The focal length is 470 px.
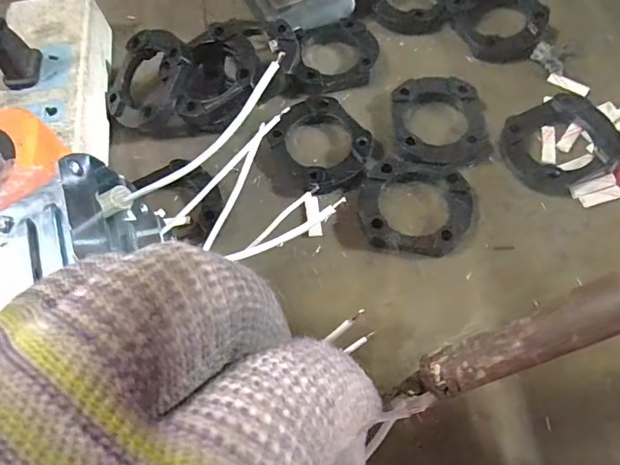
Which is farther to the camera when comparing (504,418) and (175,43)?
(175,43)

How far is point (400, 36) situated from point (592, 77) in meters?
0.117

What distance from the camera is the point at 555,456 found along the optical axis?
19.8 centimetres

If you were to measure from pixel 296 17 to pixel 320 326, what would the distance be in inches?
7.83

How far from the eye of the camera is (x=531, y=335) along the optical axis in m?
0.106

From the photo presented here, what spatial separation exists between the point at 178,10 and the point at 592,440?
342 millimetres

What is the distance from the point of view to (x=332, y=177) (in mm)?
250

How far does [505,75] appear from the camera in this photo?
28.6 centimetres

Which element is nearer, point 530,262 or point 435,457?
point 435,457

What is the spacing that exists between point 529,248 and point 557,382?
2.57 inches

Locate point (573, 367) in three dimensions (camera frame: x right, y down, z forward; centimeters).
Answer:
(12.1, 6.2, 21.5)

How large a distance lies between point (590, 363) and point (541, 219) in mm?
74

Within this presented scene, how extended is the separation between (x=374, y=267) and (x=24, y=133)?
0.560ft

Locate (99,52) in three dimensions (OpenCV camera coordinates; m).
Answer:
(-0.127, -0.108, 0.280)

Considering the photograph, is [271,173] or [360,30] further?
[360,30]

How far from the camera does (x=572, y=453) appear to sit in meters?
0.198

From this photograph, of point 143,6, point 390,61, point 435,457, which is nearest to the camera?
point 435,457

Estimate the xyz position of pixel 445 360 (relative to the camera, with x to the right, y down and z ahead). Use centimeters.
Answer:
(3.4, 3.2, 11.9)

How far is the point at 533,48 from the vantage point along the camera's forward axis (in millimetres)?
286

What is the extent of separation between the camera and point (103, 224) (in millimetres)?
150

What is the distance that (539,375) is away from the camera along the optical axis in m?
0.213

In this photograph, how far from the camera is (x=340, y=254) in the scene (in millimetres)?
243

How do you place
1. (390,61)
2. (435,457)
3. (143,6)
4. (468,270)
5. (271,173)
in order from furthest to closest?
(143,6)
(390,61)
(271,173)
(468,270)
(435,457)
